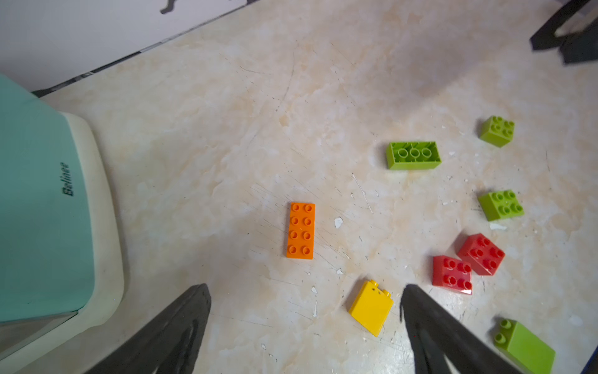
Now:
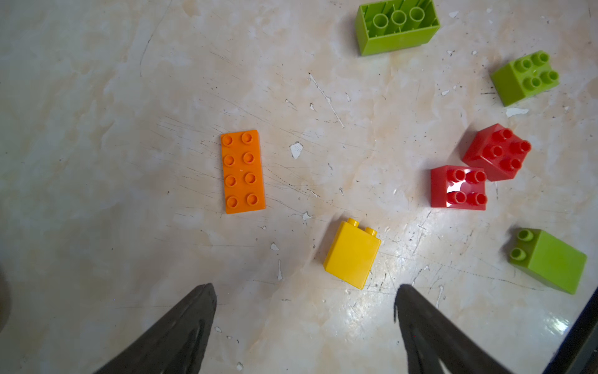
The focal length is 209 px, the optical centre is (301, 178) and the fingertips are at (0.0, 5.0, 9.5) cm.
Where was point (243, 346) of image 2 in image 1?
[279, 365]
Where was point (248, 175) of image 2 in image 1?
[305, 233]
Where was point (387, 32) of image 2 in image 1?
[407, 160]
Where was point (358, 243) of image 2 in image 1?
[377, 300]
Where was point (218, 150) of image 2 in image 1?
[286, 211]
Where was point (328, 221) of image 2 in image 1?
[355, 279]
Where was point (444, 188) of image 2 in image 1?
[441, 271]
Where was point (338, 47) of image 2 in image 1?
[373, 160]
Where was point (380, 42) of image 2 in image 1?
[401, 165]
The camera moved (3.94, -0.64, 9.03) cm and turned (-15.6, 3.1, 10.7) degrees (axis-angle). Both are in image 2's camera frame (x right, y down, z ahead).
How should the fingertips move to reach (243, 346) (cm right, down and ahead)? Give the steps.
Same point in image 1: (279, 365)
Lens distortion: small
Without the rotation = (279, 365) rotated by (15.6, -3.1, -10.7) degrees = (297, 283)
Shift in y = 283 - 346 = -63 px
Pixels from centre = 283 - 178 = 105 px
Depth = (focal length * move down - pixels from centre * move ahead) / shift = (209 * (-0.64) - 105 * 9.03) / (-63) = (-133.76 - 948.15) / (-63) = -1081.91 / (-63) = 17.2 cm
Right of the camera: about -4.8 cm
Down from the camera: about 12.9 cm
From the fingertips = (right, down, depth) - fingertips = (-4.8, 12.9, 17.2) - (0.0, 5.0, 9.5) = (-4.8, 7.9, 7.7) cm
Between the fingers? no
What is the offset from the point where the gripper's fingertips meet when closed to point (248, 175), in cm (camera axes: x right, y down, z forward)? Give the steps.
Same point in image 1: (305, 233)
Lens distortion: small
Without the rotation = (305, 233) rotated by (15.6, -3.1, -10.7) degrees = (298, 175)
Shift in x = 298 - 248 = 50 px
Pixels from centre = 298 - 301 = -3 px
Depth = (focal length * move right - pixels from centre * move ahead) / shift = (209 * 3.94 - (-3) * 9.03) / 50 = (823.46 - (-27.09)) / 50 = 850.55 / 50 = 17.0 cm
Right of the camera = (x - centre x) * depth / focal length = (248 - 301) * 17.0 / 209 = -4.3 cm
Down from the camera = (y - centre y) * depth / focal length = (175 - 178) * 17.0 / 209 = -0.2 cm
From the fingertips = (right, down, depth) - fingertips = (-4.3, -0.2, 17.0) - (0.0, 5.0, 9.5) = (-4.3, -5.2, 7.5) cm
Between the fingers? no
